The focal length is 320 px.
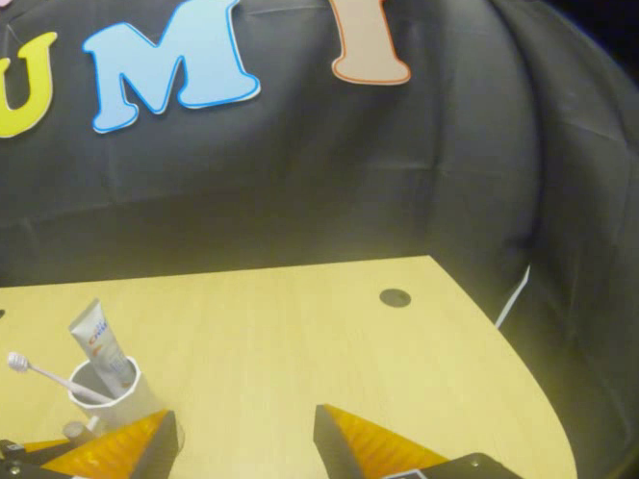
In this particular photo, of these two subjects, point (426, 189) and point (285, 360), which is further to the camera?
point (426, 189)

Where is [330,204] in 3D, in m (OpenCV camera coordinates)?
(0.023, -0.076, 0.590)

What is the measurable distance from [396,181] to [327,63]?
0.276 meters

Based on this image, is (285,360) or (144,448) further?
(285,360)

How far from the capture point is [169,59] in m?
0.444

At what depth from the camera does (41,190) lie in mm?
512

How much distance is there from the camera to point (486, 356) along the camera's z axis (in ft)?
1.200

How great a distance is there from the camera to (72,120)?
18.68 inches

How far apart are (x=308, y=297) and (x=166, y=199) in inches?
13.92

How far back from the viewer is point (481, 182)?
57.8cm

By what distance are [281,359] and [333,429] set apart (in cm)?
27.4

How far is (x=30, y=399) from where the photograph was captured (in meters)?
0.215

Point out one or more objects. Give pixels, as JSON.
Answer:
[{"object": "cup", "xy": [115, 393]}]

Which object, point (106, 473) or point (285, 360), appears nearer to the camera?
point (106, 473)

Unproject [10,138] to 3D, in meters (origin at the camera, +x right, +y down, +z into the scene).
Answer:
(-0.728, -0.346, 0.442)

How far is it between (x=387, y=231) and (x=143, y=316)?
49.7 cm

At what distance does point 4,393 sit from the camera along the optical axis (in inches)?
8.02

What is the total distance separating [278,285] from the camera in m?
0.563
